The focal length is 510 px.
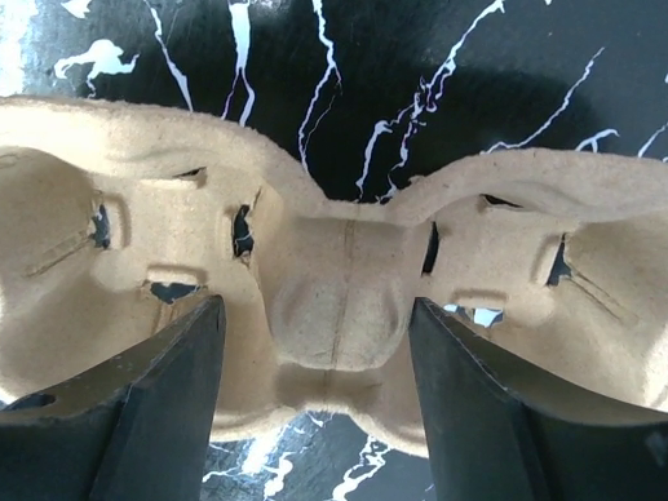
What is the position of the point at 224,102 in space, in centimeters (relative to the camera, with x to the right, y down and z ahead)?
(-3.2, -4.3, 14.5)

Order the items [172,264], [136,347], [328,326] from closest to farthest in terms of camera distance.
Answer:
[136,347] < [328,326] < [172,264]

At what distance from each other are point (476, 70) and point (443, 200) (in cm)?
4.9

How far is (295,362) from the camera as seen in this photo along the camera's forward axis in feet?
0.429

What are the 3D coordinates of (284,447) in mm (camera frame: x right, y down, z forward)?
(-22, 89, 228)

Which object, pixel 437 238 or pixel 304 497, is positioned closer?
pixel 437 238

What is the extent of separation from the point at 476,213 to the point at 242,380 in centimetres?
8.6

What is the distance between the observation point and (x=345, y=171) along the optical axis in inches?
6.20

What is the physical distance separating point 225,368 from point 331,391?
3.6 centimetres

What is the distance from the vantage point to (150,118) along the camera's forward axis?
0.102 metres

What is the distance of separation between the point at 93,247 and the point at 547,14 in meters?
0.147

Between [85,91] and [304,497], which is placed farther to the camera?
[304,497]

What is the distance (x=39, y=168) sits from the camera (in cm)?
12.5

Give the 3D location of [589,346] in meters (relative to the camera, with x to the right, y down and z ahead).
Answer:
(0.076, 0.029, 0.152)

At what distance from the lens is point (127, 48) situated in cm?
13.6

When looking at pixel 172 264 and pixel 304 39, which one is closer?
pixel 304 39

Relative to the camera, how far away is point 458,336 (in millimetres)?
108

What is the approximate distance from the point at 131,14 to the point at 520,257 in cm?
13.4

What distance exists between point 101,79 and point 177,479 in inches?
4.26

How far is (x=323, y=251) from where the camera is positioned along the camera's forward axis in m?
0.117

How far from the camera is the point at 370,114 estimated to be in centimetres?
14.8

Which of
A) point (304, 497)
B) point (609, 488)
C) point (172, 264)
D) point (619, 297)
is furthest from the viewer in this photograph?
point (304, 497)

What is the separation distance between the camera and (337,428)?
0.728 ft
